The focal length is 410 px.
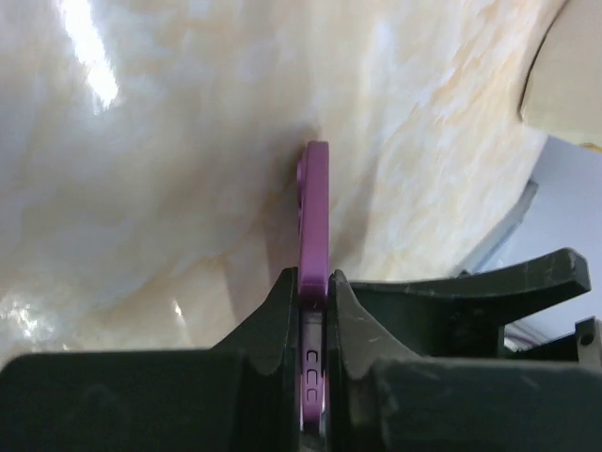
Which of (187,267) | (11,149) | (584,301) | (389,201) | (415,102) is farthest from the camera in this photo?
(584,301)

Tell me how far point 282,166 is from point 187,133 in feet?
0.144

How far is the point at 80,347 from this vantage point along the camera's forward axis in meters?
0.121

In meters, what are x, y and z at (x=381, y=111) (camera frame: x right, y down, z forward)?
(0.035, -0.050, 0.178)

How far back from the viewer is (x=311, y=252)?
0.115m

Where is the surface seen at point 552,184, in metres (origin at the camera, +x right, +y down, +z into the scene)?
(0.373, -0.062, 0.589)

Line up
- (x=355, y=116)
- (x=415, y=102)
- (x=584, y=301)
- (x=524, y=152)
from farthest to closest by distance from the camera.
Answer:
(x=584, y=301)
(x=524, y=152)
(x=415, y=102)
(x=355, y=116)

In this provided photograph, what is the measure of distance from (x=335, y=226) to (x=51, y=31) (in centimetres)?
14.4

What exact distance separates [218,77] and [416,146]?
0.467 ft

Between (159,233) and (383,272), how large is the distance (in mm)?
199

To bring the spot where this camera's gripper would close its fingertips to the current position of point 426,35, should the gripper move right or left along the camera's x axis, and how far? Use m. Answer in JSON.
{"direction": "right", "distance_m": 0.051}

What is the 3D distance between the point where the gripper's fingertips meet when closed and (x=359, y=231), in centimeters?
8.2

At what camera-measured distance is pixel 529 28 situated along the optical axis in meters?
0.261

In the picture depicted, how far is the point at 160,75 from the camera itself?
0.319 ft

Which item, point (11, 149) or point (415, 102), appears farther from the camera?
point (415, 102)

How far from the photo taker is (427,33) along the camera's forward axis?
0.173 metres

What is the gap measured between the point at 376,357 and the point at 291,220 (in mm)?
101

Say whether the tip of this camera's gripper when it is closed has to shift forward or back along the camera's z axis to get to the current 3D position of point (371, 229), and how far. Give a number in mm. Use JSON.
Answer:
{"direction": "forward", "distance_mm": 86}

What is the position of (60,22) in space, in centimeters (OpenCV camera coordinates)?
(-4.6, -3.9, 7.8)

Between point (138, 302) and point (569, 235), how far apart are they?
667 mm

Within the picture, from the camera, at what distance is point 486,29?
0.703 ft

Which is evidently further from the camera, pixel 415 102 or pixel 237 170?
pixel 415 102

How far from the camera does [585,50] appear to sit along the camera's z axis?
0.906 ft

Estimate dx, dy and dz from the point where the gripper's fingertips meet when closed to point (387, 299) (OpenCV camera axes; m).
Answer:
(0.039, 0.018, 0.053)

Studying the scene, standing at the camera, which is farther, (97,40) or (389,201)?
(389,201)

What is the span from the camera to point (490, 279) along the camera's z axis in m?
0.189

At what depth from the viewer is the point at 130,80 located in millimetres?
93
